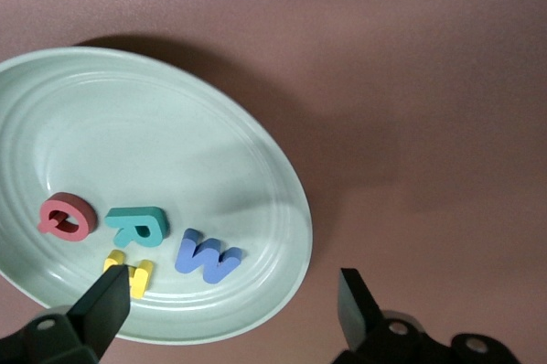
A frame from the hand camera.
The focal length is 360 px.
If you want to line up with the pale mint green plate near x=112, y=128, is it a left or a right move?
left
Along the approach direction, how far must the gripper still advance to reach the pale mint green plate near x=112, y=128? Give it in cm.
3.0
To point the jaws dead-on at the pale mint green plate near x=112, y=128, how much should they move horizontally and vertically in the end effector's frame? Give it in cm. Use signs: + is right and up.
(-6.6, 7.2)
